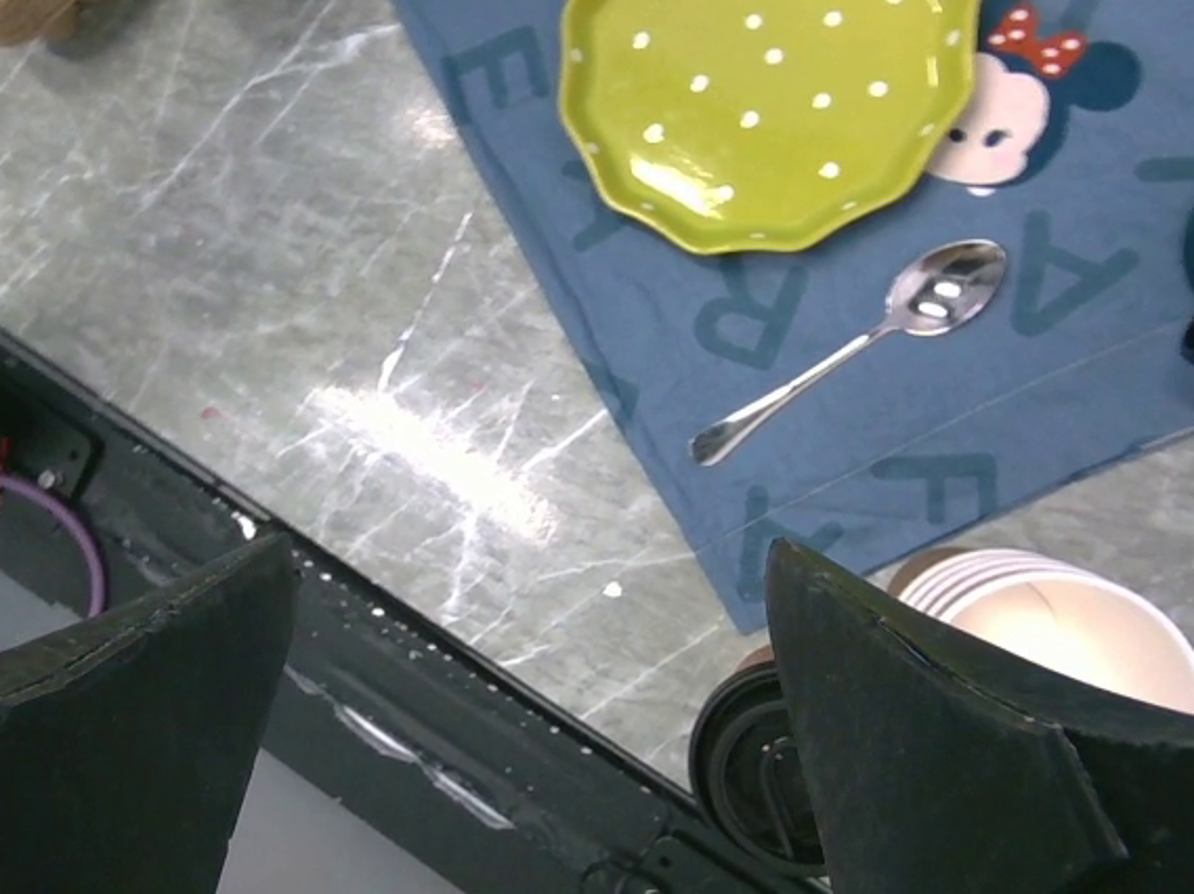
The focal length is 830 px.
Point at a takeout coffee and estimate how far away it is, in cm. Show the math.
Pixel: (758, 767)
Endpoints: (723, 683), (768, 862)
Apparent size = sqrt((768 - 723)**2 + (862 - 683)**2) = 185 px
True size ~ 7.1 cm
Distance = focal length * true size / apparent size = 830 * 7.1 / 185 = 31.9 cm
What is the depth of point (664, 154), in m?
0.420
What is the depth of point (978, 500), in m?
0.396
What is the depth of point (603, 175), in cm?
41.6
